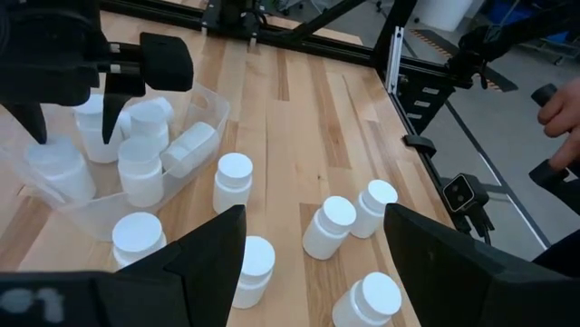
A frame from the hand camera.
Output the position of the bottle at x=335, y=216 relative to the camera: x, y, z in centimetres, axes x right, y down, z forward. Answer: (4.3, 4.9, 28.9)
